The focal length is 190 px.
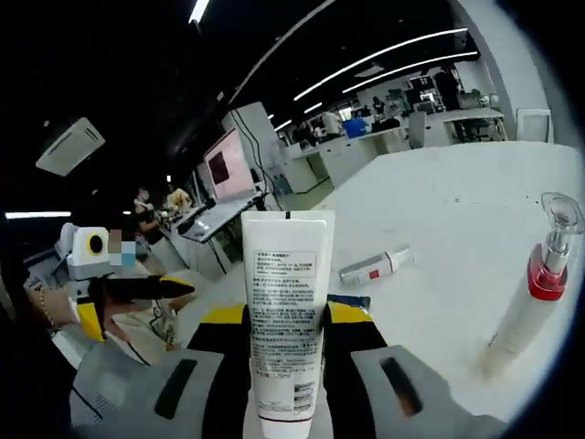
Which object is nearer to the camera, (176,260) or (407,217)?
(407,217)

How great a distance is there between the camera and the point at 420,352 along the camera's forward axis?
137 mm

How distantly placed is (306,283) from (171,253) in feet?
6.86

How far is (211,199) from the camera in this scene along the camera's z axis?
4.641 feet

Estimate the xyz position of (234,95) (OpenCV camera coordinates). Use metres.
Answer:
(-1.217, -2.813, 3.591)

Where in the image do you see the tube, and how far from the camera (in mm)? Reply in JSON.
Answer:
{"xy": [285, 311], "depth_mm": 98}

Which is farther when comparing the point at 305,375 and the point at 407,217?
the point at 407,217

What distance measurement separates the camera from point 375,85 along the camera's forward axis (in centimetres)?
434.2

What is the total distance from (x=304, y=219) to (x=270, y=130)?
5085 millimetres

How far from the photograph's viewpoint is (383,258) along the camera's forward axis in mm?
268

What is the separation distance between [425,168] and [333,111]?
5.68 meters

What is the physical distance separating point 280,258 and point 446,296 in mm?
237

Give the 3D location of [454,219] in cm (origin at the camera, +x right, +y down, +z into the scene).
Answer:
(32.8, 0.0, 27.6)

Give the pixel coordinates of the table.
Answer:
(457, 238)

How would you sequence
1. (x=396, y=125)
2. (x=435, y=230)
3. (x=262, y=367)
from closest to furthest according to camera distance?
(x=262, y=367) < (x=435, y=230) < (x=396, y=125)

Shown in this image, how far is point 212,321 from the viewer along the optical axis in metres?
0.08

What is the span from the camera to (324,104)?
16.741 ft

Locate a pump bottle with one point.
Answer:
(530, 293)

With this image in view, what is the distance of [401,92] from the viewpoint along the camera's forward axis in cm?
387.2

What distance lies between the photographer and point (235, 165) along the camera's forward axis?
66.5 centimetres
